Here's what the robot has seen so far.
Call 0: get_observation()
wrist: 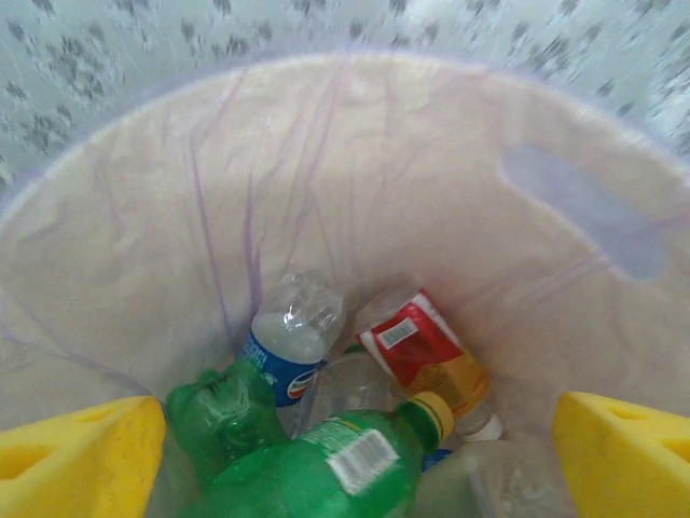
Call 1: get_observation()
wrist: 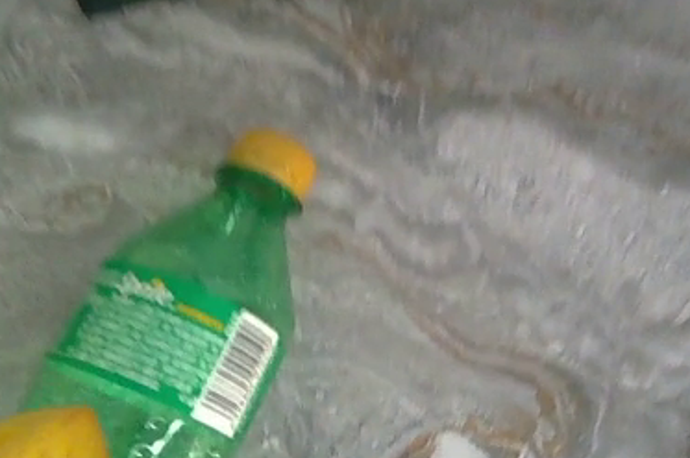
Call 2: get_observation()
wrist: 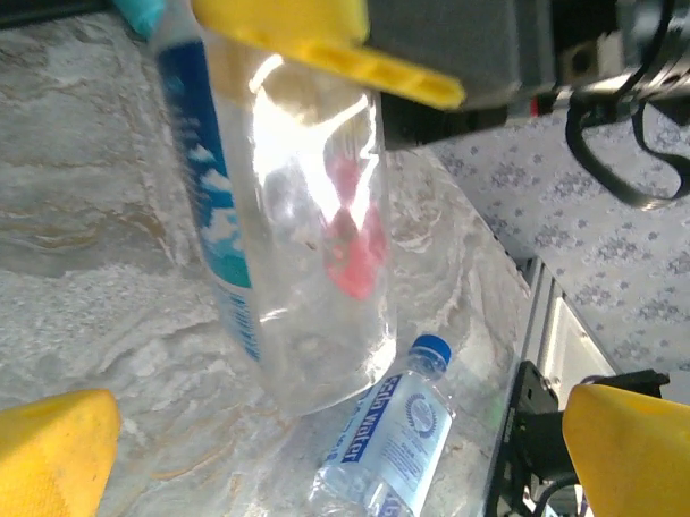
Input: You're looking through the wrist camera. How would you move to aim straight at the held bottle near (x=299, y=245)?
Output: 11 mm to the left, then 19 mm up
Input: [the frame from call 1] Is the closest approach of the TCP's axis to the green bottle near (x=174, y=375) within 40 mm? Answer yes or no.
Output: no
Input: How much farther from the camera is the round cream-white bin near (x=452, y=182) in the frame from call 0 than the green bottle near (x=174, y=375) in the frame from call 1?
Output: 53 mm
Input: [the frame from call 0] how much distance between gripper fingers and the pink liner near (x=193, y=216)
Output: 167 mm
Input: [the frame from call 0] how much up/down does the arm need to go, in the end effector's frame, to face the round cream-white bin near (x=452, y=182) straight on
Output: 7 mm up
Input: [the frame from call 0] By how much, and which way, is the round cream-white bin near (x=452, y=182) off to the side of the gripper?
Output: 55 mm to the right
